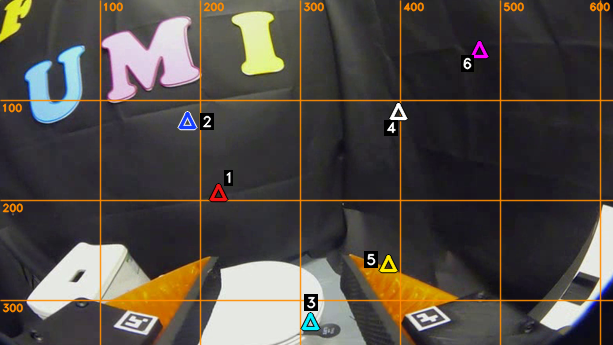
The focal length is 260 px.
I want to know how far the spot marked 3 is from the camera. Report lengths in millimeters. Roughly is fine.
415 millimetres
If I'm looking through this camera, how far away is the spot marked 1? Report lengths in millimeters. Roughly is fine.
851 millimetres
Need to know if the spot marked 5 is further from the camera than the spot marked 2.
yes
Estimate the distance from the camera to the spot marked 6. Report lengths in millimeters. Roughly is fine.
514 millimetres
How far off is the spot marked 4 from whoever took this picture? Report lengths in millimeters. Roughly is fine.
848 millimetres
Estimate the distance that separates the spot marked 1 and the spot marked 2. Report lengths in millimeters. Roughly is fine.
301 millimetres
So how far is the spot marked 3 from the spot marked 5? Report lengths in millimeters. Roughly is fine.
735 millimetres
